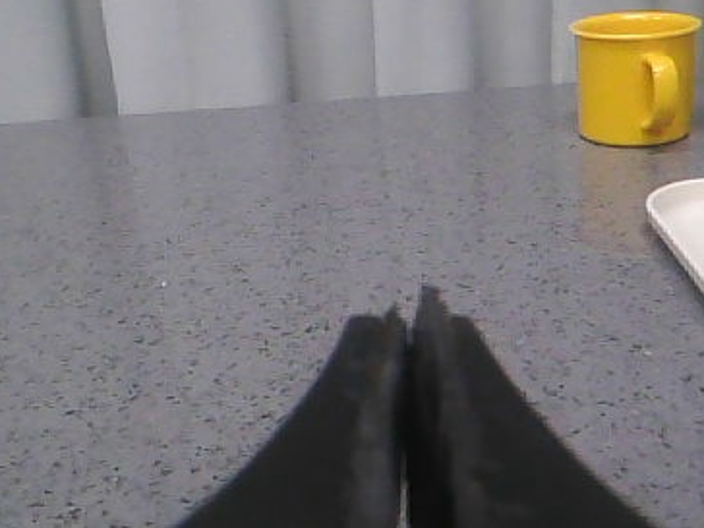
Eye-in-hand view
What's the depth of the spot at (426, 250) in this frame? 43cm.
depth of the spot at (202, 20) 70cm.
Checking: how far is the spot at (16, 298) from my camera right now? 43cm.
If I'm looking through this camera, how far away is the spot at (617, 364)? 32cm.
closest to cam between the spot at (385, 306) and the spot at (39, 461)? The spot at (39, 461).
